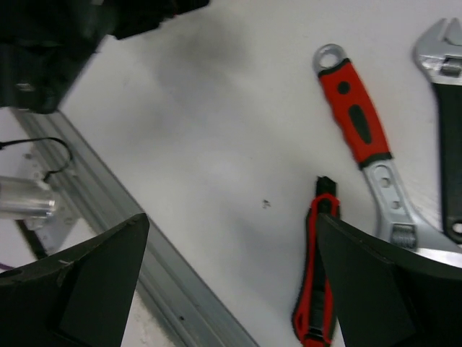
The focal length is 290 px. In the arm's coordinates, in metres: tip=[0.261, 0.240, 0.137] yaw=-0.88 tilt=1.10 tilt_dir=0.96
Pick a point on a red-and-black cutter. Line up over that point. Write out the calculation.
Red-and-black cutter: pixel (313, 317)
Going straight down, the gripper lands at: (301, 224)
Gap right in the image ≈ 0.011 m
Gap up in the image ≈ -0.081 m
Image right, in the arm's axes = (cos(yaw), sin(yaw)) = (cos(-0.88), sin(-0.88)) = (0.637, -0.771)
Image up, in the arm's axes = (-sin(yaw), cos(yaw)) = (0.771, 0.637)
Move = gap right × image right + gap up × image up = 0.011 × (0.637, -0.771) + (-0.081) × (0.771, 0.637) = (-0.055, -0.060) m
New position = tip + move = (0.261, 0.240) + (-0.055, -0.060) = (0.206, 0.180) m
Distance to move = √((-0.055)² + (-0.060)²) = 0.081 m
Lined up before the move (within 0.02 m)? 0.081 ≥ 0.02, so no
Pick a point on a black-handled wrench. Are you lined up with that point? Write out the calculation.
Black-handled wrench: pixel (438, 47)
Going straight down, the gripper lands at: (301, 224)
Gap right in the image ≈ 0.130 m
Gap up in the image ≈ 0.147 m
Image right, in the arm's axes = (cos(yaw), sin(yaw)) = (cos(-0.88), sin(-0.88)) = (0.637, -0.771)
Image up, in the arm's axes = (-sin(yaw), cos(yaw)) = (0.771, 0.637)
Move = gap right × image right + gap up × image up = 0.130 × (0.637, -0.771) + 0.147 × (0.771, 0.637) = (0.196, -0.007) m
New position = tip + move = (0.261, 0.240) + (0.196, -0.007) = (0.457, 0.233) m
Distance to move = √(0.196² + (-0.007)²) = 0.196 m
Lined up (within 0.02 m)? 0.196 ≥ 0.02, so no
